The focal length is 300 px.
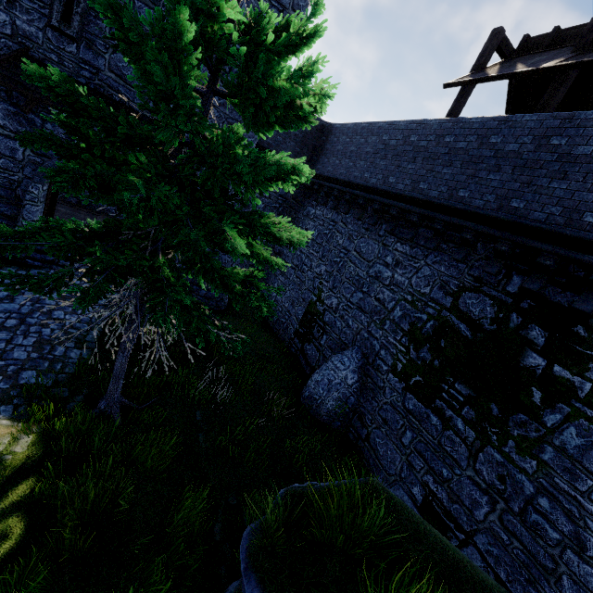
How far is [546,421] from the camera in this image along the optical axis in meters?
6.12

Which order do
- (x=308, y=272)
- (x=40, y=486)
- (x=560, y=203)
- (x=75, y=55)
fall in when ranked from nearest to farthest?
(x=40, y=486)
(x=560, y=203)
(x=75, y=55)
(x=308, y=272)

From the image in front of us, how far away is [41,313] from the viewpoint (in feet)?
27.6

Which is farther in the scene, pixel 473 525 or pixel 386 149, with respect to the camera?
pixel 386 149

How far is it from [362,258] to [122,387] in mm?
9018

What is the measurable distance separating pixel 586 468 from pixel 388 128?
11.5 m

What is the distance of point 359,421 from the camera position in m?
10.0

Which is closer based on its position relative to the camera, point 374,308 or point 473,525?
point 473,525

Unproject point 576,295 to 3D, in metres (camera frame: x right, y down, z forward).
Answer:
(5.85, -0.03, 6.19)

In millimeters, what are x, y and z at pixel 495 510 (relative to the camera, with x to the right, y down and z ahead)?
(4336, 4660, 6469)

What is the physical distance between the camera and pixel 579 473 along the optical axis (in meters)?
5.57

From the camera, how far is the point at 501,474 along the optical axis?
652 cm

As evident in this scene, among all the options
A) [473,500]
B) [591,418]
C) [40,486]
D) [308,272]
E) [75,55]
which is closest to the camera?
[40,486]

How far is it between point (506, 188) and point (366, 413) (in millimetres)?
7592

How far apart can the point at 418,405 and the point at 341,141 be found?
11.9m

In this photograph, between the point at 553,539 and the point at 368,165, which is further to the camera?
the point at 368,165

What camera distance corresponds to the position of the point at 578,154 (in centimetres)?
632

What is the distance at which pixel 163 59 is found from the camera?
3068mm

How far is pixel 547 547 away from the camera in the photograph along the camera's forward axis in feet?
18.7

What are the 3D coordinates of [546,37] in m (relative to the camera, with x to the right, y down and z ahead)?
(8.05, -8.35, 9.55)

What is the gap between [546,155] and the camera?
22.4ft

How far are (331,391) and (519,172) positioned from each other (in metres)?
8.09

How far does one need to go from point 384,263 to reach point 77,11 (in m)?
12.2
